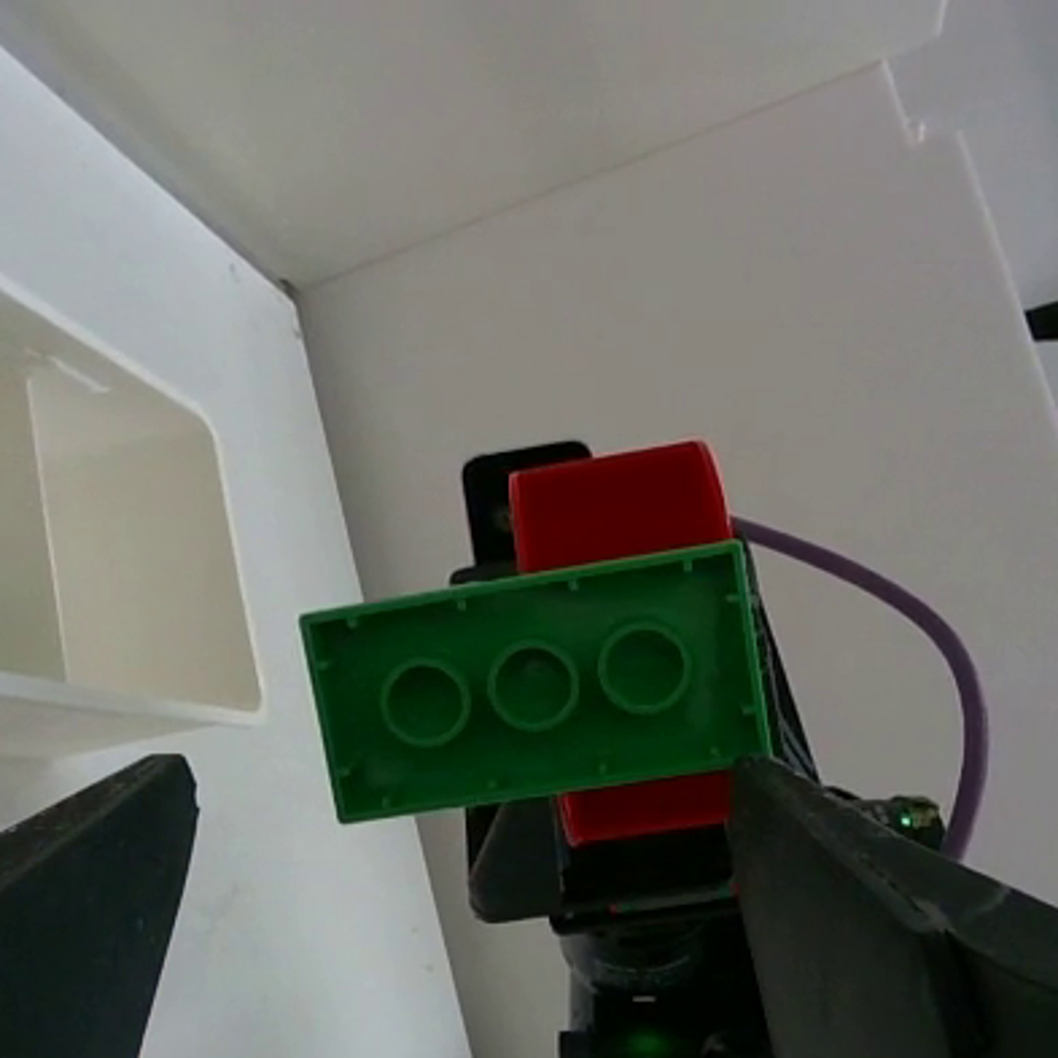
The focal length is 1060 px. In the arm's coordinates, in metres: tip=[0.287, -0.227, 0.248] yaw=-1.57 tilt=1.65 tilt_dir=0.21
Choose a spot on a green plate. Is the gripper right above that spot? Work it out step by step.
Green plate: at (537, 682)
Going straight down, the gripper lands at: (379, 803)
Offset right in the picture ≈ -0.004 m
Offset up in the picture ≈ 0.010 m
Picture right, in the arm's axes = (cos(yaw), sin(yaw)) = (cos(-1.57), sin(-1.57)) = (0.001, -1.000)
Picture up, in the arm's axes = (-sin(yaw), cos(yaw)) = (1.000, 0.001)
Move = offset right · picture right + offset up · picture up = -0.004 · (0.001, -1.000) + 0.010 · (1.000, 0.001) = (0.010, 0.004) m
Target = tip + move = (0.287, -0.227) + (0.010, 0.004) = (0.297, -0.223) m
Distance to move = √(0.010² + 0.004²) = 0.011 m
Lined up (within 0.02 m)? 0.011 < 0.02, so yes
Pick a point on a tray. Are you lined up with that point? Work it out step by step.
Tray: at (135, 515)
Going straight down, the gripper lands at: (379, 803)
Offset right in the picture ≈ 0.054 m (as if seen from straight overhead; perspective puts the point's pixel left of the landing spot)
Offset up in the picture ≈ 0.281 m
Picture right, in the arm's axes = (cos(yaw), sin(yaw)) = (cos(-1.57), sin(-1.57)) = (0.001, -1.000)
Picture up, in the arm's axes = (-sin(yaw), cos(yaw)) = (1.000, 0.001)
Move = offset right · picture right + offset up · picture up = 0.054 · (0.001, -1.000) + 0.281 · (1.000, 0.001) = (0.281, -0.054) m
Target = tip + move = (0.287, -0.227) + (0.281, -0.054) = (0.568, -0.281) m
Distance to move = √(0.281² + (-0.054)²) = 0.286 m
Lined up (within 0.02 m)? 0.286 ≥ 0.02, so no
